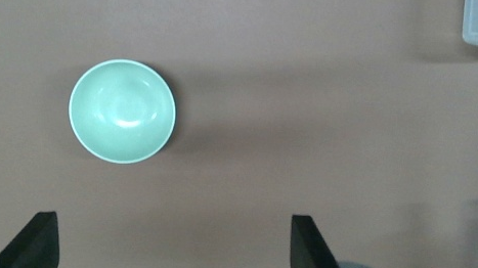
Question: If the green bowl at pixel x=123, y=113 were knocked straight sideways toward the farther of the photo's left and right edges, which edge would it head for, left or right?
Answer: Right

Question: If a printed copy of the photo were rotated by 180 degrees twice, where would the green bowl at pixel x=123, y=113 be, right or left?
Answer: Left

